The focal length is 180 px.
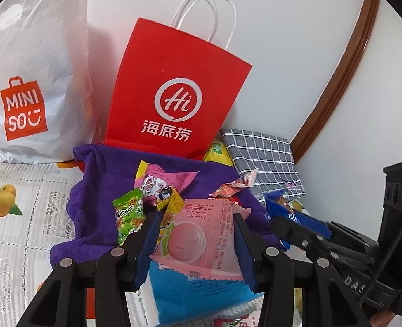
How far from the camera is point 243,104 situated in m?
0.49

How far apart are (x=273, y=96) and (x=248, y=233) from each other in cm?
52.6

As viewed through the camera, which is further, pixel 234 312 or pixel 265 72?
pixel 265 72

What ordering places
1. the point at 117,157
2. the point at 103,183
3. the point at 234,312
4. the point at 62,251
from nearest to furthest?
the point at 62,251 → the point at 234,312 → the point at 103,183 → the point at 117,157

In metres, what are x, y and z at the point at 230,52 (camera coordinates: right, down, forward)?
(0.073, -0.269, 0.370)

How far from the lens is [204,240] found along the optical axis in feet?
0.32

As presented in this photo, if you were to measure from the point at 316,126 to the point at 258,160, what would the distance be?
1.166ft

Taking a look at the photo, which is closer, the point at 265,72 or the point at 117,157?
the point at 117,157

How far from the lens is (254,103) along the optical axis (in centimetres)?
50.2

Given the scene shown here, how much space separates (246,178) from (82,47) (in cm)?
35.3

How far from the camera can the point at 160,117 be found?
0.31 meters

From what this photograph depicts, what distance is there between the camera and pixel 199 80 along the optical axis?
28.8 cm

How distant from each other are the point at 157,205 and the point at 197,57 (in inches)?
9.56

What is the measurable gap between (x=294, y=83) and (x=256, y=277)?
0.60 meters

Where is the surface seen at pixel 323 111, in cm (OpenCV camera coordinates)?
(49.1, -21.3, 57.7)

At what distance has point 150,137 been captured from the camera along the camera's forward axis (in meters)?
0.33

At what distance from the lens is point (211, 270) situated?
0.09 m

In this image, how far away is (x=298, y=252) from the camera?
33.5 centimetres

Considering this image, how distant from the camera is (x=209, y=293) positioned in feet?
0.49

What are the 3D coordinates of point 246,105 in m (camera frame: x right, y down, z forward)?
(0.133, -0.170, 0.495)

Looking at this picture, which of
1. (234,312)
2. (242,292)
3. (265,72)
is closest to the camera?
(242,292)

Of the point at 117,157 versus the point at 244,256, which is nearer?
the point at 244,256

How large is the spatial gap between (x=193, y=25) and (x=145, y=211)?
1.219ft
